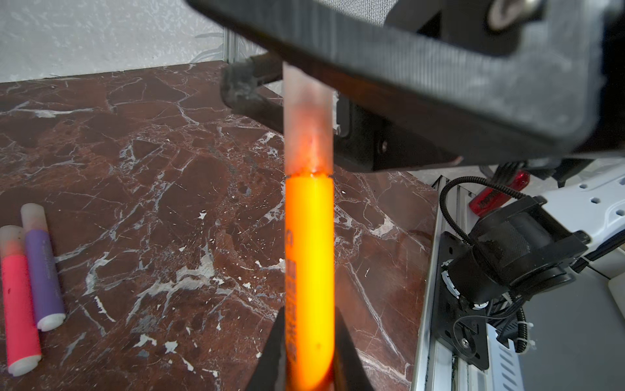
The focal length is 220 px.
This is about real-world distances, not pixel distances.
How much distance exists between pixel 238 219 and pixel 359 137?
0.242m

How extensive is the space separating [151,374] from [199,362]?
0.036 metres

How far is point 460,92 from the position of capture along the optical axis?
1.62 inches

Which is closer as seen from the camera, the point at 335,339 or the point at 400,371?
the point at 335,339

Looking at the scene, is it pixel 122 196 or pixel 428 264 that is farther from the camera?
pixel 428 264

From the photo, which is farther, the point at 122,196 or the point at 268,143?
the point at 268,143

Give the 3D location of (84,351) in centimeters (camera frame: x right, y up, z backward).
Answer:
(-18.8, -12.1, -18.1)

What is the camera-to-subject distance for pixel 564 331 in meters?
0.345

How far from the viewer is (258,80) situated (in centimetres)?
9.7

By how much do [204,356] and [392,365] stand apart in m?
0.196

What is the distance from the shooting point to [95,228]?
246 millimetres

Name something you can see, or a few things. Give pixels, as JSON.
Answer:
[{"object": "held orange pen", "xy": [309, 253]}, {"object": "pale pinkish translucent cap", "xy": [307, 128]}]

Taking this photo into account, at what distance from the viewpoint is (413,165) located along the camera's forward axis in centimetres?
9.0

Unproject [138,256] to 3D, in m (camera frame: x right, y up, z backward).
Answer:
(-0.190, -0.064, -0.240)

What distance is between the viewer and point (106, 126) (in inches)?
13.88

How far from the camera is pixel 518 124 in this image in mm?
41

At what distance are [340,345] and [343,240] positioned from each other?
0.911 feet

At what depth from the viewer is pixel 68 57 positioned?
16.63 inches
